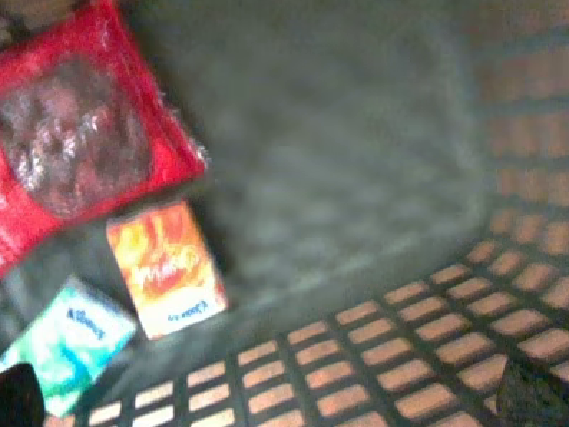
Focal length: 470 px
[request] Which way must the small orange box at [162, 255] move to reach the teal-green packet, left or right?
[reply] left
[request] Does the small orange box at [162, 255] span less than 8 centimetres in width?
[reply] Yes
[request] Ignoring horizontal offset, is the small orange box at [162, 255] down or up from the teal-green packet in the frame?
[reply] up
